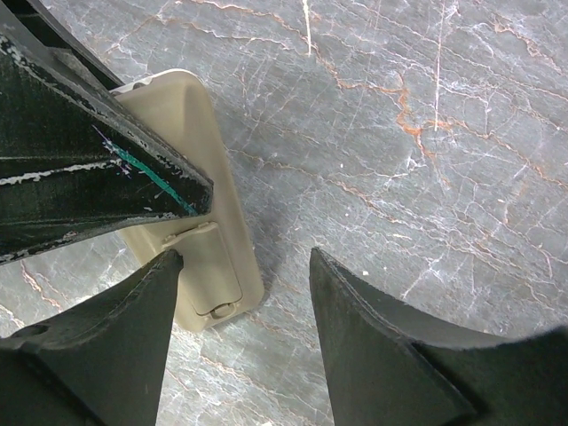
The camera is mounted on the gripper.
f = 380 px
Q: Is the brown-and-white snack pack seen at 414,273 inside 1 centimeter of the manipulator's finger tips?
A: I can't spot any brown-and-white snack pack.
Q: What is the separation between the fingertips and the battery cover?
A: Something like 2.5 centimeters.
